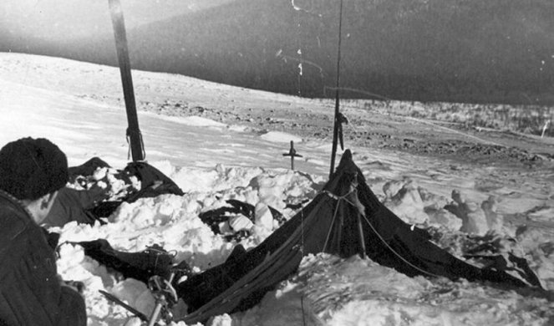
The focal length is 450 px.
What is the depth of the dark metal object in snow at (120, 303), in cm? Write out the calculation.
Edges: (98, 290), (148, 320)
Physical size ≈ 41.3 cm
Apparent size = √((148 - 98)² + (320 - 290)²) = 58 px
Distance = focal length × physical size / apparent size = 450 × 41.3 / 58 = 320.4 cm
